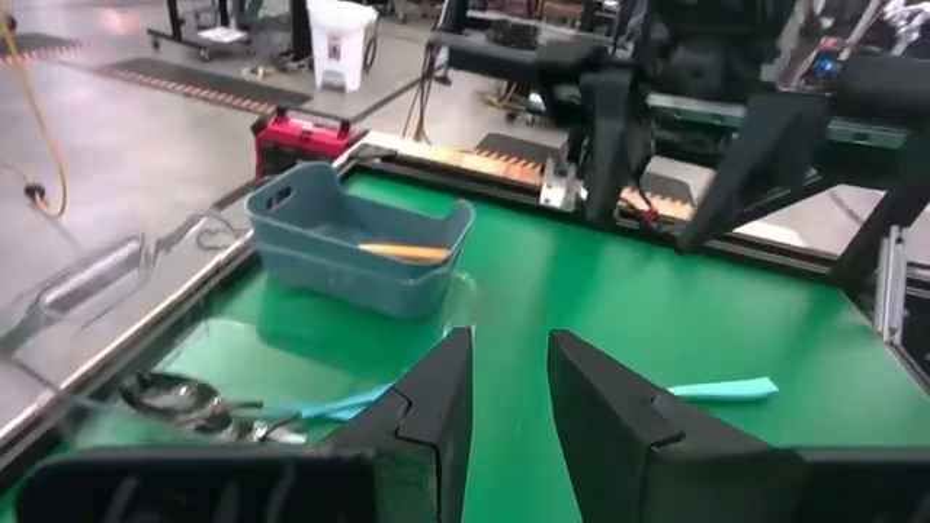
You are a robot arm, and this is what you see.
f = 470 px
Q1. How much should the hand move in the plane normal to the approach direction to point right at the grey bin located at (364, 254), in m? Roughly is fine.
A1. 0.10 metres left / 0.07 metres down.

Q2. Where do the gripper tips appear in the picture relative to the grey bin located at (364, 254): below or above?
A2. Below.

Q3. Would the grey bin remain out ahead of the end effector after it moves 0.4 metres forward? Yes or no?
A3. no

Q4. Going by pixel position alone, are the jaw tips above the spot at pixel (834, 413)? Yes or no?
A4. Yes.

